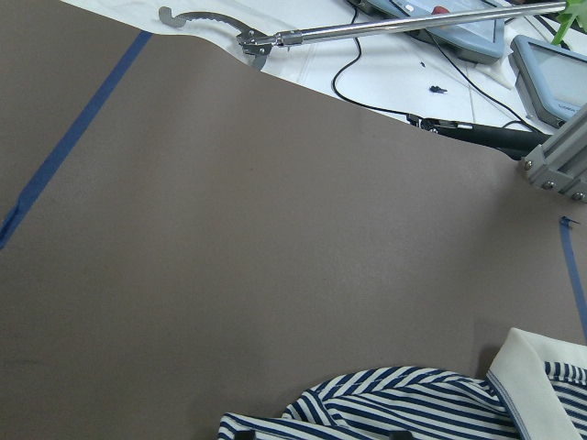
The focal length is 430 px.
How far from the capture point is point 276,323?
0.840 ft

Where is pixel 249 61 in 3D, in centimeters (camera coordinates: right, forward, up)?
(-5.8, 55.0, 20.7)

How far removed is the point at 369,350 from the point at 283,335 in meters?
0.054

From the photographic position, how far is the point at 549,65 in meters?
0.756

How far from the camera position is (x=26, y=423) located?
0.636 feet

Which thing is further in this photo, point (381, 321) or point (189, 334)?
point (381, 321)

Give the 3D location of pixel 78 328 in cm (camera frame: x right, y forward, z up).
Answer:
(-11.3, 22.3, -5.6)

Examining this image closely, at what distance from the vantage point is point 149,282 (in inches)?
9.75

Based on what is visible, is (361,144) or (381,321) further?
(361,144)

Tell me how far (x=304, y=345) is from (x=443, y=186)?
0.199m

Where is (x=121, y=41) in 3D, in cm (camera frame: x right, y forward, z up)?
(-14.4, 35.6, 15.1)

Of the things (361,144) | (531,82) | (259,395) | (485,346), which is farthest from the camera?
(531,82)

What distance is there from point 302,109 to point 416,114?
11.38 inches

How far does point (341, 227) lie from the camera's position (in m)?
0.311

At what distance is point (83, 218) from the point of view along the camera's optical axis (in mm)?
258

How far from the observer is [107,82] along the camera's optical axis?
12.81 inches

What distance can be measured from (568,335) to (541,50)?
66.1 centimetres

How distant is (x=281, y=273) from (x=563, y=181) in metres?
0.287

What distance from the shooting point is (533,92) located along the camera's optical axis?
0.701 metres

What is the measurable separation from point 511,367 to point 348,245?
12.9 centimetres

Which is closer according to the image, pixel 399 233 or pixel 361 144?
pixel 399 233

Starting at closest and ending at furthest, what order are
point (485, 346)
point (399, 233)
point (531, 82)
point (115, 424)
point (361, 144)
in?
point (115, 424) < point (485, 346) < point (399, 233) < point (361, 144) < point (531, 82)

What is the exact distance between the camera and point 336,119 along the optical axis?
1.242ft
